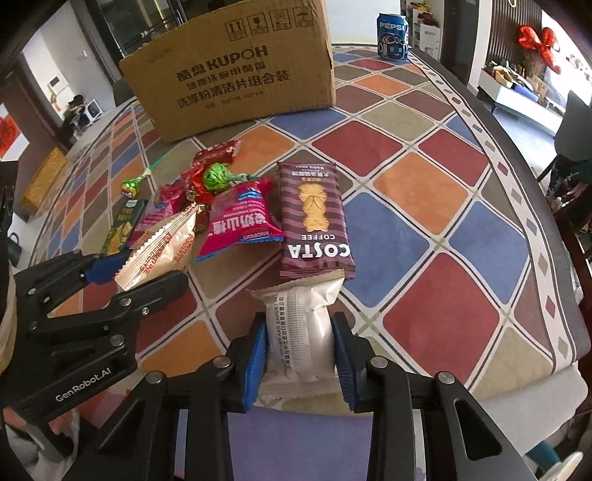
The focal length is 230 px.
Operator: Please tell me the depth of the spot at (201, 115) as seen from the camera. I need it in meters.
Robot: 0.236 m.
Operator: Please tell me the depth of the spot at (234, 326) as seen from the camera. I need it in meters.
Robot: 0.134 m.
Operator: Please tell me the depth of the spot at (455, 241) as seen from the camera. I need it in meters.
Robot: 0.138 m.
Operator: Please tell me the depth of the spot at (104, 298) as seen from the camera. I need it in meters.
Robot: 0.168 m.
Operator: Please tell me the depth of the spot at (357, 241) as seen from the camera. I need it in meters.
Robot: 0.152 m.
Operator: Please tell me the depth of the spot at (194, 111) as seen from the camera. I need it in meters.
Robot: 0.230 m.
